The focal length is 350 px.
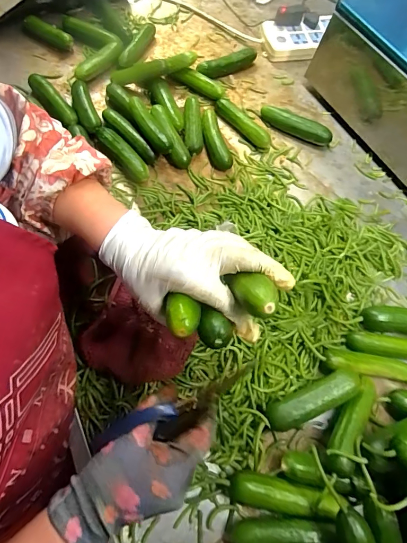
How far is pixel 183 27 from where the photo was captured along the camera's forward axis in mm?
659

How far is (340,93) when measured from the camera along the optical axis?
24.65 inches

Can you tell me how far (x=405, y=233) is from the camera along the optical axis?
0.578 metres

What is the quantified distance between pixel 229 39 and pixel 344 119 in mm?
296

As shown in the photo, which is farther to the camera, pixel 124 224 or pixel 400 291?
pixel 400 291

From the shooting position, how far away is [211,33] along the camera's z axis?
2.187 ft

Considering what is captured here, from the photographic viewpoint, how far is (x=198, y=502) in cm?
44.1

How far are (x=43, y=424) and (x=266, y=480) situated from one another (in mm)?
248

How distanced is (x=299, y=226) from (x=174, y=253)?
0.298m

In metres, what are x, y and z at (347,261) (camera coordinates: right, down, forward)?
(0.210, -0.024, 0.540)

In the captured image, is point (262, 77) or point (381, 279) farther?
point (262, 77)

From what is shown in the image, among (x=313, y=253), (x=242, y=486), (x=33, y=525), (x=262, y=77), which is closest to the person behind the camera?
(x=33, y=525)

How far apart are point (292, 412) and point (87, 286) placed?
0.955 feet

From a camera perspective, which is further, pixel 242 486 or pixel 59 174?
pixel 242 486

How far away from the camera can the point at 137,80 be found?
1.915ft

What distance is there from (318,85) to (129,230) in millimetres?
538

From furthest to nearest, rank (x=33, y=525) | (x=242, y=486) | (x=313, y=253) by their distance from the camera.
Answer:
(x=313, y=253)
(x=242, y=486)
(x=33, y=525)

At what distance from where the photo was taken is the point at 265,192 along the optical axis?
55.8 centimetres

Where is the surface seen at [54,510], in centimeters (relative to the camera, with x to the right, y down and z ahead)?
(-11.4, 17.3, 29.4)

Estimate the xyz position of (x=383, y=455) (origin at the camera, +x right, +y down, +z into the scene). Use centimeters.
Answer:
(17.4, 17.2, 40.1)

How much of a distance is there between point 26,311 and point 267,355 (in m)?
0.314

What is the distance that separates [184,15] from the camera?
66.7 centimetres

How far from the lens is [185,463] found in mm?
300
